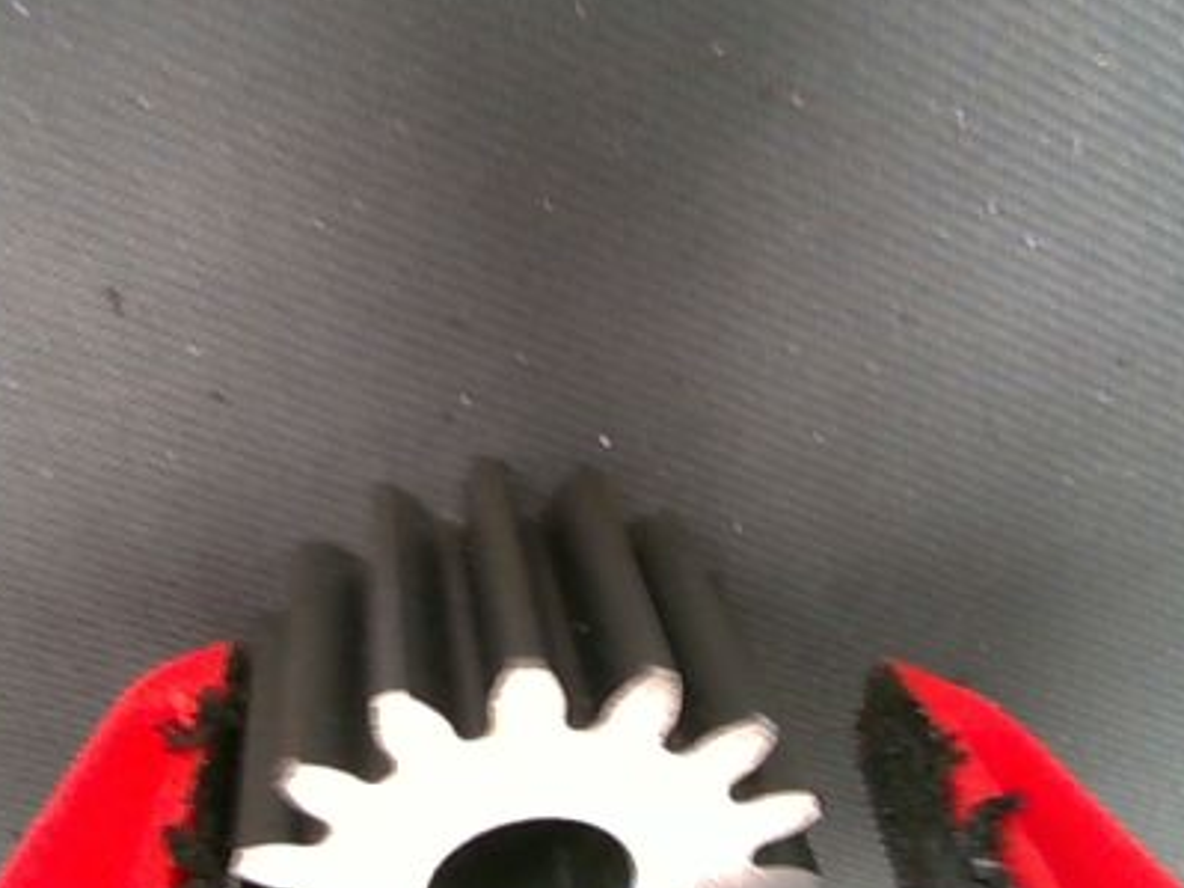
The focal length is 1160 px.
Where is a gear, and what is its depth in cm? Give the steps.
Position in the image: (523, 791)
Edges: (235, 868), (805, 868)
Span in pixels = 805 − 235 = 570 px
True span ≈ 4.1 cm
Depth = focal length × true span ÷ span in pixels = 1160 × 4.1 ÷ 570 = 8.3 cm
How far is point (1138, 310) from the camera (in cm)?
9.2
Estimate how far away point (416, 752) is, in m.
0.075
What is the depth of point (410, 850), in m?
0.078
